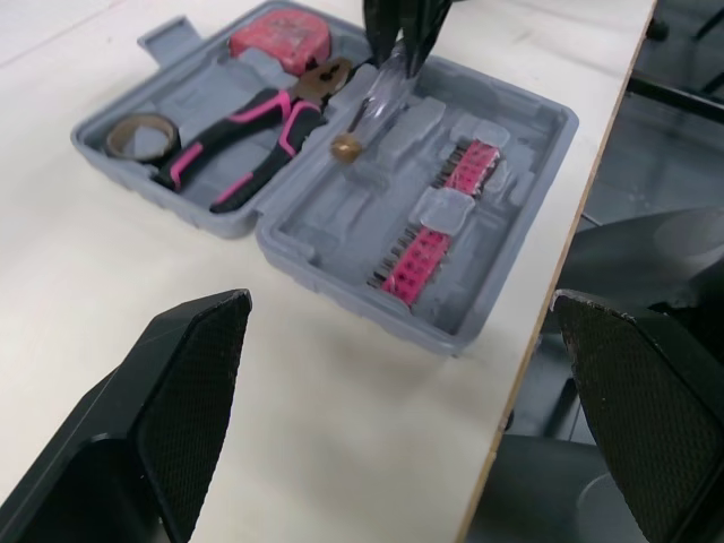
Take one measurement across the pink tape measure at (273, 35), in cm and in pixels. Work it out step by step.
Actual size ≈ 6.5 cm
Opposite edges: (243, 26), (329, 52)
Size in pixels = sqrt((329 - 243)^2 + (52 - 26)^2) = 90 px
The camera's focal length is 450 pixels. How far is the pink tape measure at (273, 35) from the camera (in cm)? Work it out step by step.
Distance from the camera = focal length * actual size / size in pixels = 450 * 6.5 / 90 = 32.5 cm
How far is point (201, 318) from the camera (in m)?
0.077
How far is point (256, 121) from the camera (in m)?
0.271
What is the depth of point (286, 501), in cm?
17.3
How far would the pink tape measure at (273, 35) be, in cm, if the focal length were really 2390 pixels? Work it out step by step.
Distance from the camera = focal length * actual size / size in pixels = 2390 * 6.5 / 90 = 172.6 cm
